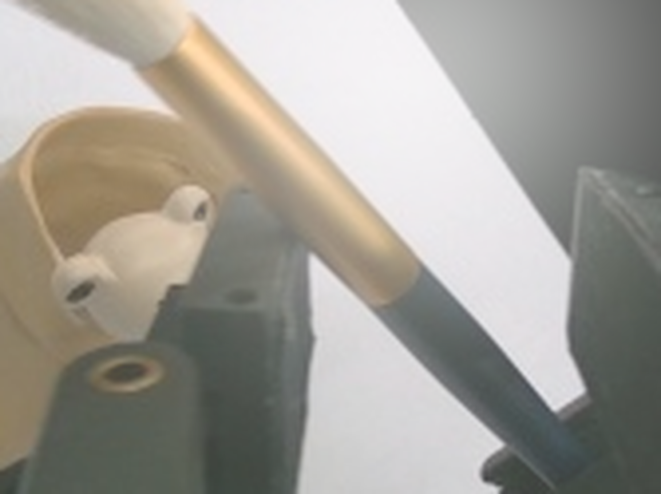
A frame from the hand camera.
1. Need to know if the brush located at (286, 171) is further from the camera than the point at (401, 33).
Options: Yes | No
No
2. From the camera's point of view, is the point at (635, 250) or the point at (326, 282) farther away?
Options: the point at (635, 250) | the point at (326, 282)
the point at (326, 282)
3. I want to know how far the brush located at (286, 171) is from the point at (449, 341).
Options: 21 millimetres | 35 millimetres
35 millimetres
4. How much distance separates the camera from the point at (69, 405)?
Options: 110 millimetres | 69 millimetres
69 millimetres
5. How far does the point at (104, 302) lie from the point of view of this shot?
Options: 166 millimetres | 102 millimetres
166 millimetres
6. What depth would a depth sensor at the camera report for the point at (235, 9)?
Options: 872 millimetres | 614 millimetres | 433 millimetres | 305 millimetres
433 millimetres
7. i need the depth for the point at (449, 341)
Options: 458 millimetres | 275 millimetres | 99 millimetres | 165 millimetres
99 millimetres
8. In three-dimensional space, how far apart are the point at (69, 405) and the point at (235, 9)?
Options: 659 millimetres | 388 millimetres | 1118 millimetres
388 millimetres
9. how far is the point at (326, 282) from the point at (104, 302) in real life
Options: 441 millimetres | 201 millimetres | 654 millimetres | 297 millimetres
201 millimetres
